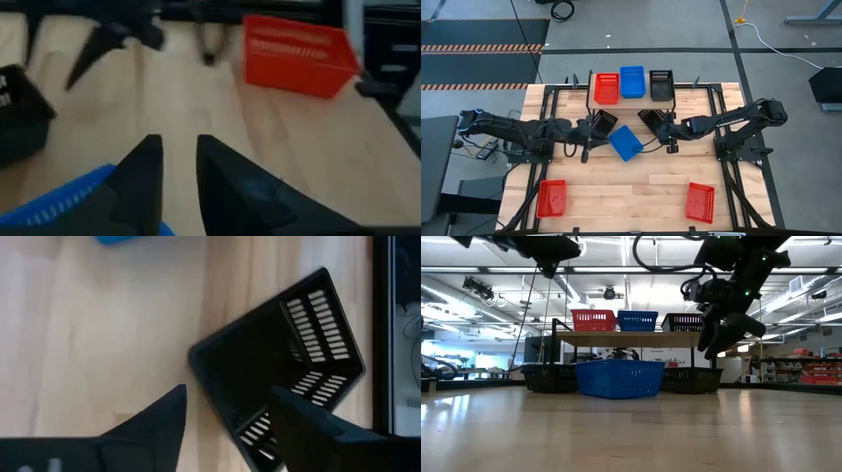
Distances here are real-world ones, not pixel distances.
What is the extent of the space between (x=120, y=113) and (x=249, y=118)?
0.16 metres

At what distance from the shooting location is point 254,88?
21.81 inches

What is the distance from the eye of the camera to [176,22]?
0.66 meters

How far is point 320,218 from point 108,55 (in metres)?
0.53

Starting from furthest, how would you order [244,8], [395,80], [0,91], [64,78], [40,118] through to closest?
[395,80] > [244,8] > [64,78] > [0,91] > [40,118]

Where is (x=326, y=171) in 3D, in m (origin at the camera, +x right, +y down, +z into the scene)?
(0.128, 0.059, 0.460)

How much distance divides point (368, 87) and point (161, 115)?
312 millimetres

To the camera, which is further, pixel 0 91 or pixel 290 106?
pixel 290 106

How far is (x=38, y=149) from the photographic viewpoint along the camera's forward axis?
39.1 centimetres

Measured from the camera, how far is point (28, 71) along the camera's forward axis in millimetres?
498

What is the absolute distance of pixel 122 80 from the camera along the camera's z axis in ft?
1.70

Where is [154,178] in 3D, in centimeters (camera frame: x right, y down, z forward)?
(-1.2, 1.2, 7.7)

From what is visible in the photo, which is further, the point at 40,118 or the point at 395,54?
the point at 395,54

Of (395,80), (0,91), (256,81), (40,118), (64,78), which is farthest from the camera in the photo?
(395,80)

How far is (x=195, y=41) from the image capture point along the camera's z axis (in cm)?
62.7

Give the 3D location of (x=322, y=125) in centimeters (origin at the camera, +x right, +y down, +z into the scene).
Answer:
(14.2, 0.8, 52.1)

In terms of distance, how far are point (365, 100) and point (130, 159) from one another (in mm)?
546

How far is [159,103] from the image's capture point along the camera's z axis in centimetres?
49.7

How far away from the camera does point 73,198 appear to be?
317mm

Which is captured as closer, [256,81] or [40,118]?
[40,118]

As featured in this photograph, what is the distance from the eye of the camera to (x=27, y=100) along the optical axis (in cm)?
41.3

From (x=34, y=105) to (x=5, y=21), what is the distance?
0.28 metres

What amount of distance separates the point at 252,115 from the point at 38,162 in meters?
0.27
